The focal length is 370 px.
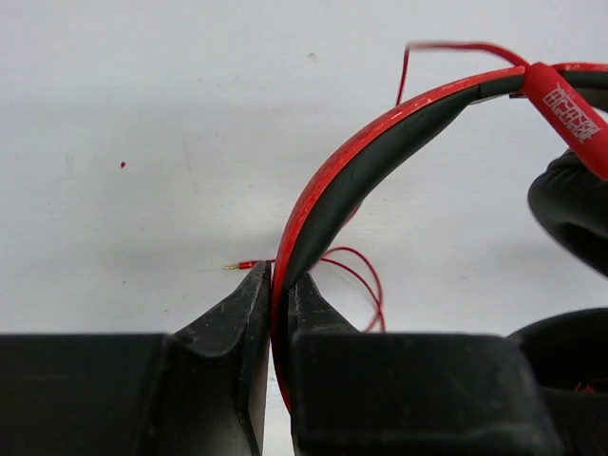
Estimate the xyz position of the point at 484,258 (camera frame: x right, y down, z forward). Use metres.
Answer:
(0.223, 0.032, 0.439)

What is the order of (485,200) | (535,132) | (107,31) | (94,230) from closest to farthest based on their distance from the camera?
1. (94,230)
2. (107,31)
3. (485,200)
4. (535,132)

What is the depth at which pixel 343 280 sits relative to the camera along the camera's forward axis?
1.314 feet

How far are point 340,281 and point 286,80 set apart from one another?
0.23 meters

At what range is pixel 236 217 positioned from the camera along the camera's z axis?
0.39 m

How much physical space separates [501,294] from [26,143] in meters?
0.53

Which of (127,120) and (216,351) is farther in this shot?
(127,120)

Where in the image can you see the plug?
[245, 265]

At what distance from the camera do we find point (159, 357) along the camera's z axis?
1.50 inches

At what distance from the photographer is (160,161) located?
1.250ft

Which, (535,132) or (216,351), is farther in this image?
(535,132)

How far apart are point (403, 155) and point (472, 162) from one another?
1.271 feet

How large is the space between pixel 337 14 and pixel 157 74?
22.7 centimetres

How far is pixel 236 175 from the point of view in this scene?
394mm

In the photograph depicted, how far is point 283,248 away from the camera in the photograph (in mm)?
119

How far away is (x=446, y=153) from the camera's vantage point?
17.73 inches

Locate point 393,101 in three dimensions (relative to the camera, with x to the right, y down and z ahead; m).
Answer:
(0.116, -0.156, 0.445)

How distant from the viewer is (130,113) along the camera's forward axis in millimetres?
382
